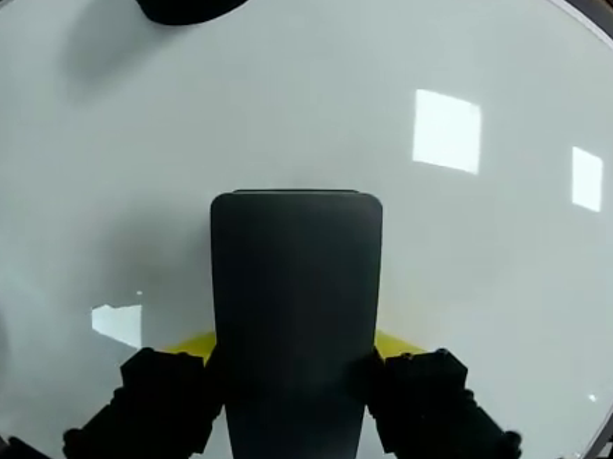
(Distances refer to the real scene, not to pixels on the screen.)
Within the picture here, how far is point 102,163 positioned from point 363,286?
0.138 metres

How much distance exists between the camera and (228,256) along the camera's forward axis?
82 mm

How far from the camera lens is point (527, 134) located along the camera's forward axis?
119 millimetres

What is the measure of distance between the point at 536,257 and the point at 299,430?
0.144 m

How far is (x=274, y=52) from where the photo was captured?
4.69 inches

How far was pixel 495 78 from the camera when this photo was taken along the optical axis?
118mm

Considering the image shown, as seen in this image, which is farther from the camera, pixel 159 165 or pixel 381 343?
pixel 159 165

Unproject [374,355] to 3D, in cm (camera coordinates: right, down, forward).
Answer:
(2.3, 4.1, 8.9)

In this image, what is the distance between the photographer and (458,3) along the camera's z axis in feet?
0.377

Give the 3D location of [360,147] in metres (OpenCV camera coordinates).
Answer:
(0.024, -0.035, 0.122)

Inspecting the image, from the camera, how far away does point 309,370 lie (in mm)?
86

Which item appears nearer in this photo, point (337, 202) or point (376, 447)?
point (337, 202)

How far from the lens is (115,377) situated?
0.133 meters

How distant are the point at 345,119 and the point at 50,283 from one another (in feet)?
0.637

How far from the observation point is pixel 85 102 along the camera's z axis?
0.121 m

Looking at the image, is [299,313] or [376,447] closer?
[299,313]

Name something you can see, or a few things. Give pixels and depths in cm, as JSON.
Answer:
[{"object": "eraser", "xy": [296, 328], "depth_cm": 8.4}]

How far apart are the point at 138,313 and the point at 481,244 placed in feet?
0.568
